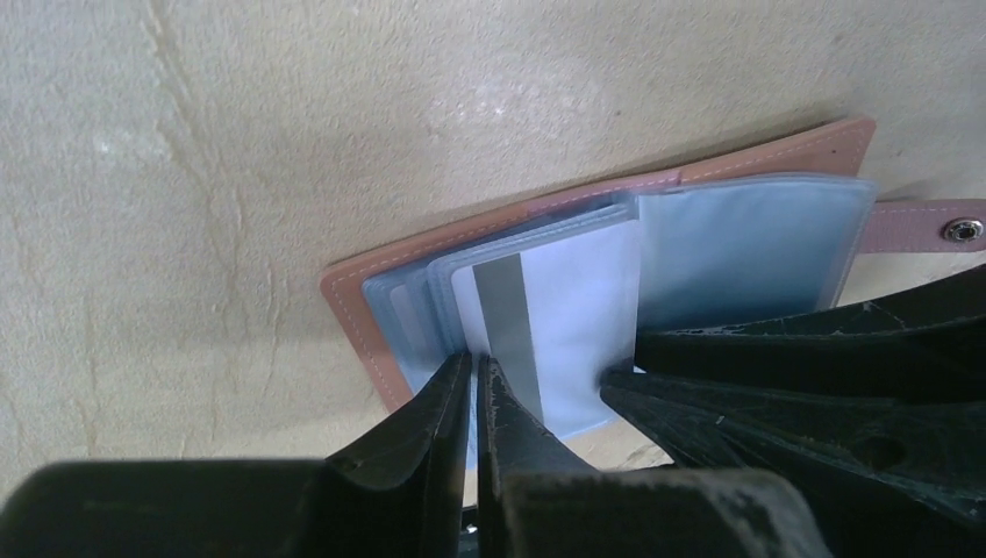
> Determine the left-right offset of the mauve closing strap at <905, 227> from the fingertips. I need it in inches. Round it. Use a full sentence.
To line the gripper up with the mauve closing strap at <905, 227>, it needs to move 6 in right.
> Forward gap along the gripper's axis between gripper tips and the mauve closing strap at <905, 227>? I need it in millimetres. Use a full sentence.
The gripper's remaining advance to be level with the mauve closing strap at <905, 227> is 47 mm.
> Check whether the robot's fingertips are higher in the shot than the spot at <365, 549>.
Yes.
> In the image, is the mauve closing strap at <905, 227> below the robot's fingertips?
No.
